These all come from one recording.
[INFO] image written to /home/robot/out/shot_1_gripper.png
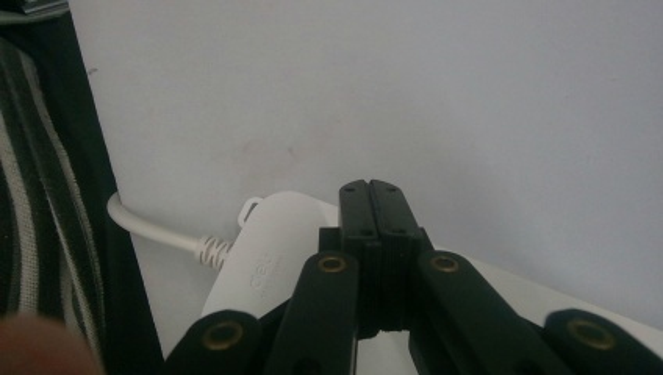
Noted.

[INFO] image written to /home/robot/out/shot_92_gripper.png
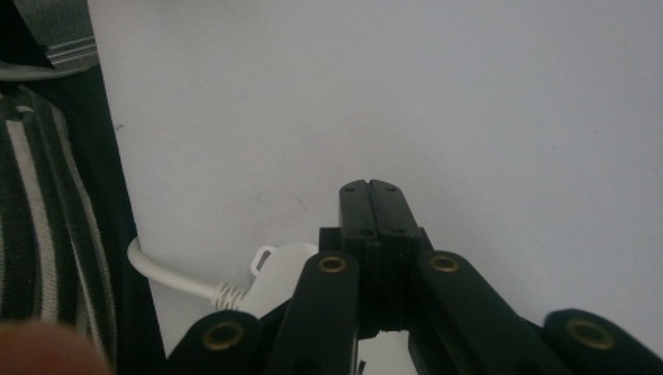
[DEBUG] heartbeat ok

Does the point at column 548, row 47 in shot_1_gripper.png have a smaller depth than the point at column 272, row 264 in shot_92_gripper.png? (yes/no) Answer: No.
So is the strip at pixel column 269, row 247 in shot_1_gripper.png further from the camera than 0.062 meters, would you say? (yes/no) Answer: Yes.
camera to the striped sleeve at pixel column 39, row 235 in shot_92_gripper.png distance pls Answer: 0.194 meters.
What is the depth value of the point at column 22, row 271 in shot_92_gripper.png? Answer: 0.185 meters.
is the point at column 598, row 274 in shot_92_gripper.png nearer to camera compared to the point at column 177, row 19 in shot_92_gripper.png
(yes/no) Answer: Yes.
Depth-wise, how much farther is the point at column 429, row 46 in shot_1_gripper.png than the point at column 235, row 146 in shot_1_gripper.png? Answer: 0.027 meters.
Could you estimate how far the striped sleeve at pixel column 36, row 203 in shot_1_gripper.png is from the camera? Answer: 0.183 meters.
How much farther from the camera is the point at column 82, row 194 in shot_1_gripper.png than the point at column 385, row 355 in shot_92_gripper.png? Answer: 0.046 meters.
